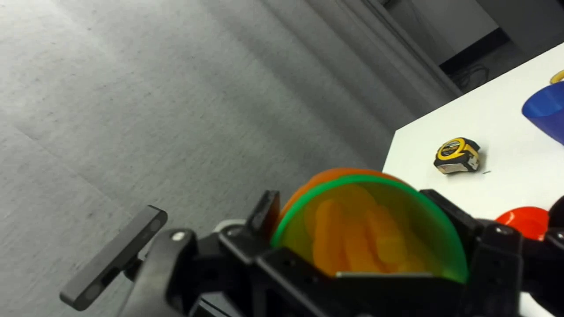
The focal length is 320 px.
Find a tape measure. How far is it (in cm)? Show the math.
Location: (458, 155)
Edges: (455, 138), (458, 172)
Span in the image = √((458 - 455)² + (172 - 138)²) = 34 px
True span ≈ 7.3 cm
Distance from the camera = focal length · true span / span in the image = 320 · 7.3 / 34 = 68.7 cm
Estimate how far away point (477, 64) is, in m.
2.913
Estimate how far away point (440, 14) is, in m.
2.864
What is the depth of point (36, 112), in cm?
93.1
